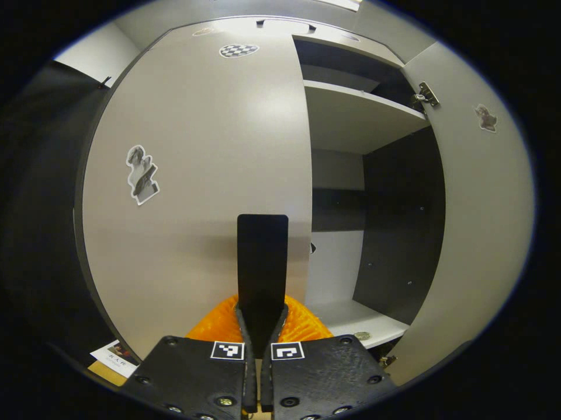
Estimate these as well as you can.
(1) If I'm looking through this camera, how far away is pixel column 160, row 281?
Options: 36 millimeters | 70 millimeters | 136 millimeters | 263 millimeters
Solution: 136 millimeters
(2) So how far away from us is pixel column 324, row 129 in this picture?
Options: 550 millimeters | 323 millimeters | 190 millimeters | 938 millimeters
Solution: 323 millimeters
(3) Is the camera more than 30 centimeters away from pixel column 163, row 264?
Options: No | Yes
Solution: No
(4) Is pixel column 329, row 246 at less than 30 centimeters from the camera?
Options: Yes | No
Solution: No
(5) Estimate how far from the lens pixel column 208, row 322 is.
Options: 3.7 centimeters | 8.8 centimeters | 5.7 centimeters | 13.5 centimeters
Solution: 8.8 centimeters
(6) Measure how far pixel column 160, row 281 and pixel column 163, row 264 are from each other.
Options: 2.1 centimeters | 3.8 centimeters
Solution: 2.1 centimeters
